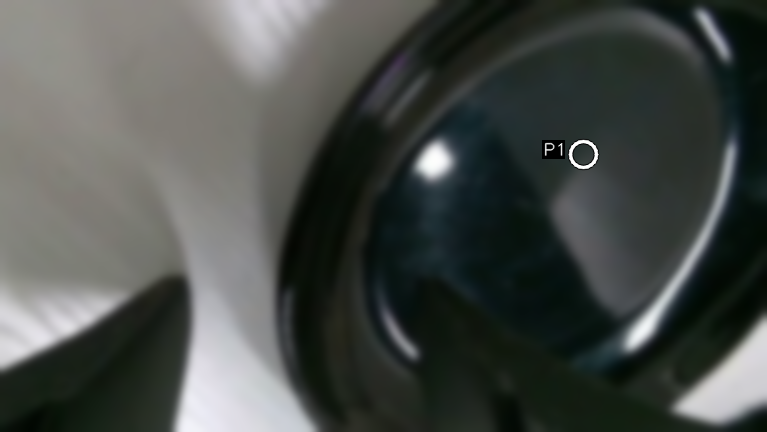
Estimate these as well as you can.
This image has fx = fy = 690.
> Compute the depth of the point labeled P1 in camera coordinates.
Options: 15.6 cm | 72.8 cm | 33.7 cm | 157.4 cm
15.6 cm
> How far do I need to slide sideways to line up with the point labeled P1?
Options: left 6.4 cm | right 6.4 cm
right 6.4 cm
